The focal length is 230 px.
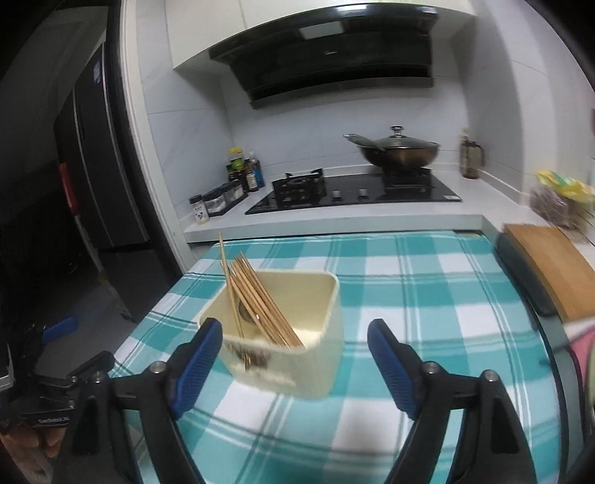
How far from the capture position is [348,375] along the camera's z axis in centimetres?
28.4

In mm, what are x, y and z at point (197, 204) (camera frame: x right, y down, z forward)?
(-373, -205, 816)

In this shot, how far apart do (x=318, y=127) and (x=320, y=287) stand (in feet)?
3.231

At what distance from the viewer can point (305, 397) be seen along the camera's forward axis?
260 millimetres

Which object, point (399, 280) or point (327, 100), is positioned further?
point (327, 100)

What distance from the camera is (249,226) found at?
72.1 cm

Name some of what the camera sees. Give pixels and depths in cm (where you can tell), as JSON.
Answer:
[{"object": "holder", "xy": [316, 335]}, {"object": "wooden cutting board", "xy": [554, 268]}, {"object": "chopsticks", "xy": [260, 298], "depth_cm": 32.1}]

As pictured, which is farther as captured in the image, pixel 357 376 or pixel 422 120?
pixel 422 120

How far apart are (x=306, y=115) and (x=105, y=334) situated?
2.439 metres

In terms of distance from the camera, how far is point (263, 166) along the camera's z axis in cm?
120.3

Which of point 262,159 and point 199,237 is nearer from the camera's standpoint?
point 199,237

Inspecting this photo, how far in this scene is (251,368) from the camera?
25.0 cm

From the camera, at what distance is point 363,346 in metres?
0.322

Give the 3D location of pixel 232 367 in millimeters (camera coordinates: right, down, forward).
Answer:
(-82, 148, 276)

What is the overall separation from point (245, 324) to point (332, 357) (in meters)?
0.152

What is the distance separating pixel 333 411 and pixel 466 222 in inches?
22.88

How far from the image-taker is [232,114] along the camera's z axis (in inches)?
42.07

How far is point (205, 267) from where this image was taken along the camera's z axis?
0.656m
